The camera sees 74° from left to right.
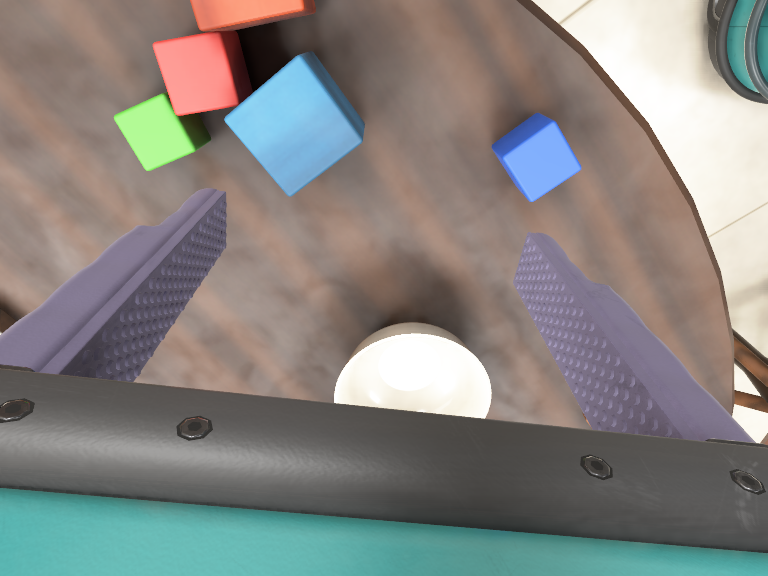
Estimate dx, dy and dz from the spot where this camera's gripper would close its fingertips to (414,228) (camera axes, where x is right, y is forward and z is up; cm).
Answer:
(2.3, 12.1, 1.9)

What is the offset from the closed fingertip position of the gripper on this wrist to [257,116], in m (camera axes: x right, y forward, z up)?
(-0.059, 0.040, 0.064)

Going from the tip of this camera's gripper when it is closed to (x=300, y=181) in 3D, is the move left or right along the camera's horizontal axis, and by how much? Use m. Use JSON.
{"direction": "left", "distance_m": 0.040}

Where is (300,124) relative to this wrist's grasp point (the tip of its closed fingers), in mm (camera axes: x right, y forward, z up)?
(-38, 42, 61)

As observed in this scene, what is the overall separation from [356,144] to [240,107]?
0.192 ft

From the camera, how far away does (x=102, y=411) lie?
7.1 cm

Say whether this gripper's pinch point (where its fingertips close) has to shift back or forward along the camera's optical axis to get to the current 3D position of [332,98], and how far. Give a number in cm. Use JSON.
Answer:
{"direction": "forward", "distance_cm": 3.8}

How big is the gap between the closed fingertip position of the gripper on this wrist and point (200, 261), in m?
0.070

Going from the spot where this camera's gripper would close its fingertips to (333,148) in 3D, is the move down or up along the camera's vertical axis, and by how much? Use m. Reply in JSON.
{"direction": "up", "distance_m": 0.050}

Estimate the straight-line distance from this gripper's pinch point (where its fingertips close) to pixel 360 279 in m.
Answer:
0.138

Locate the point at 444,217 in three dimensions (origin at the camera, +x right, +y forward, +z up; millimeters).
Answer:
(39, 325, 45)

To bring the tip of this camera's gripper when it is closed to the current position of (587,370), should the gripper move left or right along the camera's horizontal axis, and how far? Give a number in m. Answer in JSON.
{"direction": "right", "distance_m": 0.061}

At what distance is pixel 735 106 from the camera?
103.7 cm

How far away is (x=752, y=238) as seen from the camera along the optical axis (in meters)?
1.171

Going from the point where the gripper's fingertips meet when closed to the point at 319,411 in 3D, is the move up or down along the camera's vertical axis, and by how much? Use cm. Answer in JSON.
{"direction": "down", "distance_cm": 3.9}

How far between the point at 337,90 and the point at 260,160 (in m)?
0.059

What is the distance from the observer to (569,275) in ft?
0.560

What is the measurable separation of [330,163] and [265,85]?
0.047 m

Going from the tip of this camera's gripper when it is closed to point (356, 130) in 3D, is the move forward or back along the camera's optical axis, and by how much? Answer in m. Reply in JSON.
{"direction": "forward", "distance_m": 0.045}

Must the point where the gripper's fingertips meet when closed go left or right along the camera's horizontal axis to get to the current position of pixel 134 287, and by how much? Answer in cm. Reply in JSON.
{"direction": "left", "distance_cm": 5.8}
